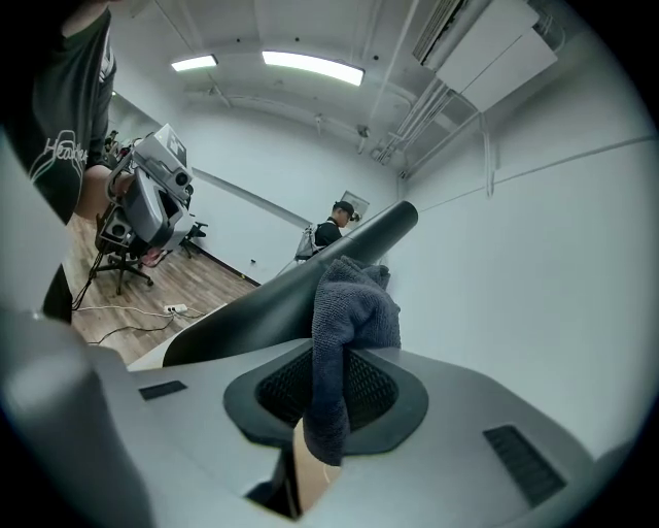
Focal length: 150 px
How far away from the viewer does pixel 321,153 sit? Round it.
That's 2.4 meters.

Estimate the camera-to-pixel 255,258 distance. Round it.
Roughly 2.7 meters.

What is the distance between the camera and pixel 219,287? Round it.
Somewhere near 2.0 meters.

